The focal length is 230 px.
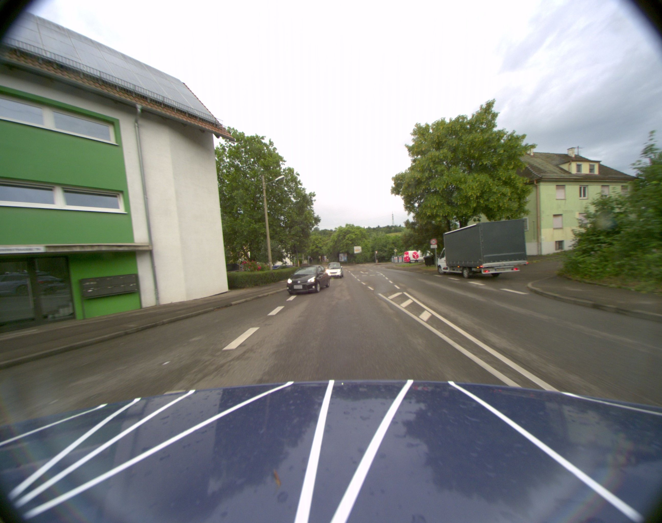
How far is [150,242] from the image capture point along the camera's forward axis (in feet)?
33.3

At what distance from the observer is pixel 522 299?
27.2 ft

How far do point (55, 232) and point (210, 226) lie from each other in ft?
18.5

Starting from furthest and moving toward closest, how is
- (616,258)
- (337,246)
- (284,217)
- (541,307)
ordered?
(337,246), (284,217), (616,258), (541,307)

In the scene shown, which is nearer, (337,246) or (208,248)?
(208,248)

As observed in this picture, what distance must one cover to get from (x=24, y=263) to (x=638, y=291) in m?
19.4

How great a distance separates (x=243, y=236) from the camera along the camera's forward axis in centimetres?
2481

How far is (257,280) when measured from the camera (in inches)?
664

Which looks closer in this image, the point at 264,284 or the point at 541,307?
the point at 541,307

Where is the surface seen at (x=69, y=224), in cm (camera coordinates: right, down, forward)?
(-937, -140, 827)

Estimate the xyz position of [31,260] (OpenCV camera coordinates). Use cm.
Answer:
(-988, -11, 764)

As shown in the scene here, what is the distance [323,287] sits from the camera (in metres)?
13.6

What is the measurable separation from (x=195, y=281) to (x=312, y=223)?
16.6m

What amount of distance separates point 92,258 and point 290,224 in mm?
19178

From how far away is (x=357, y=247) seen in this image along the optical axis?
6214cm

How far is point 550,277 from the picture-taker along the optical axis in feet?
42.4

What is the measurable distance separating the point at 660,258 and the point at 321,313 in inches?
384

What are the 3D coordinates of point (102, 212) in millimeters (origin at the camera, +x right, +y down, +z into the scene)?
(-9044, -2034, 9164)

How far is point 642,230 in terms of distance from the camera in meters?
6.95

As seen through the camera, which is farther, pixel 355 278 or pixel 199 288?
pixel 355 278

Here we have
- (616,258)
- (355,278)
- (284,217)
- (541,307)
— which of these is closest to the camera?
(541,307)

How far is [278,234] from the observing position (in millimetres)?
26792

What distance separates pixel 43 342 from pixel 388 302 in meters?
10.1
